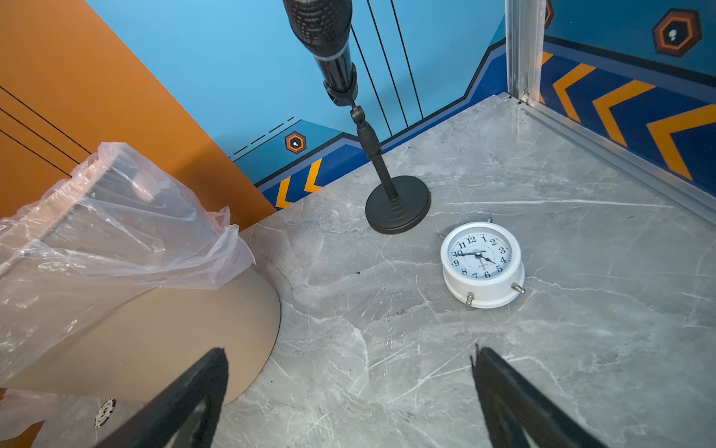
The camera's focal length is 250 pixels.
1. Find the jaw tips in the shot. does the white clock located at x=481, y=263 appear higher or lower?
In the shot, the white clock located at x=481, y=263 appears higher than the jaw tips.
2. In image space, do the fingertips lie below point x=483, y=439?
No.
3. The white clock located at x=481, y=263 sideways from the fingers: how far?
It's 15.1 centimeters right.
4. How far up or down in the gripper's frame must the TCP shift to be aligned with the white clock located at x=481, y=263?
Shift 8.2 centimeters down.
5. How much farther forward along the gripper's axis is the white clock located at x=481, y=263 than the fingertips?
It's 16.5 centimeters.
